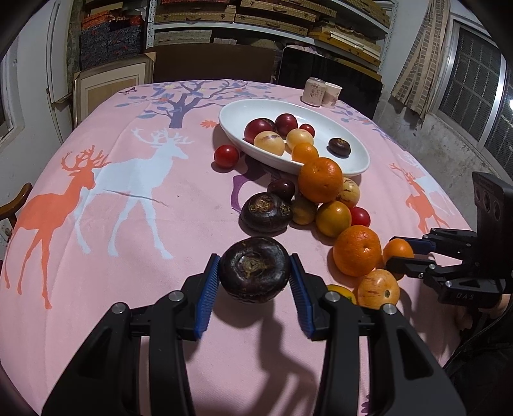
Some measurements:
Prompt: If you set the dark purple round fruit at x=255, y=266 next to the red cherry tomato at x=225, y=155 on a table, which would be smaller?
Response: red cherry tomato

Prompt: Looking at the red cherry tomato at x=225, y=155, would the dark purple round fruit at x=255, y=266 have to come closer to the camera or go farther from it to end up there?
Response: farther

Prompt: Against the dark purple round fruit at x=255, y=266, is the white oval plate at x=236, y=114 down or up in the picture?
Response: up

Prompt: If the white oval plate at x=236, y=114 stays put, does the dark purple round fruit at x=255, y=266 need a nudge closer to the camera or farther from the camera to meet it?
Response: farther

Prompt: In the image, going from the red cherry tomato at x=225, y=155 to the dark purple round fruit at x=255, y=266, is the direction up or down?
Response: down

